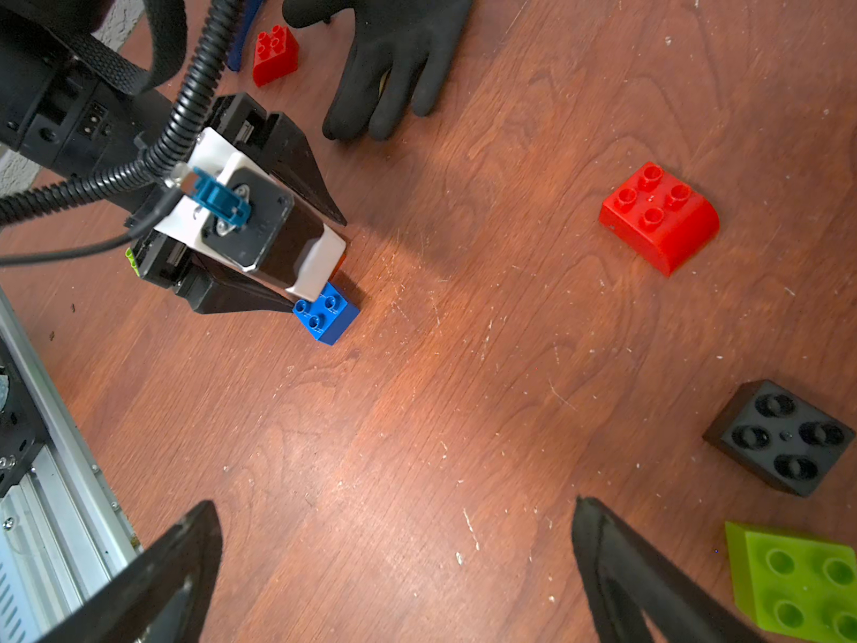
Q: Do we move right or left to line up with the lime green brick at (798, 590)?
A: Right.
Q: I need to know whether the blue brick at (326, 318) is less than 0.23 meters from the hand's fingertips.
A: Yes.
Q: Along the gripper frame's vertical axis, how far is the lime green brick at (798, 590) from where the gripper points?
A: Down: 0.057 meters.
Q: Compute the distance along the gripper's forward axis from the finger tips to the lime green brick at (798, 590).
A: Around 0.016 meters.
